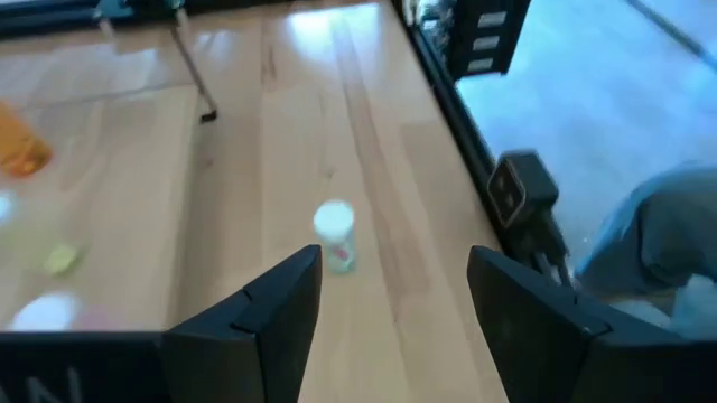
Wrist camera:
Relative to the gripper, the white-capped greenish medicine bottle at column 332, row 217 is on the left.
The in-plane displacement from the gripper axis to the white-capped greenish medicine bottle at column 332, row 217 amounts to 30 mm to the left and 36 mm down.
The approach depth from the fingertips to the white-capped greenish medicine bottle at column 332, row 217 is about 128 mm.
